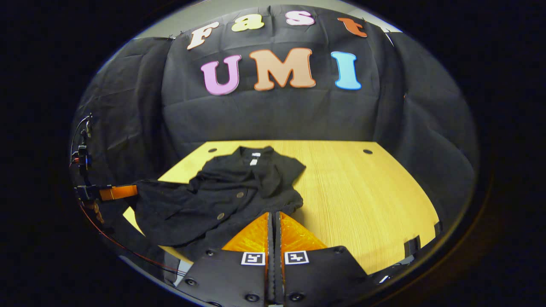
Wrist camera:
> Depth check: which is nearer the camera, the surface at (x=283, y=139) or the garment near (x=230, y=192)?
the garment near (x=230, y=192)
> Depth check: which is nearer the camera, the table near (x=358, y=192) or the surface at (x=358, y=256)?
the surface at (x=358, y=256)
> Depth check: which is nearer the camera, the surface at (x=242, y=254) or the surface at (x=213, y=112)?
the surface at (x=242, y=254)
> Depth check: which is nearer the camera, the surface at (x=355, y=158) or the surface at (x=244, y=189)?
the surface at (x=244, y=189)
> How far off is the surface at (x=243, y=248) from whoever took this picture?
I'd estimate 80 mm.
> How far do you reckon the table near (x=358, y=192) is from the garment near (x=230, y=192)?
Straight line: 374 mm.
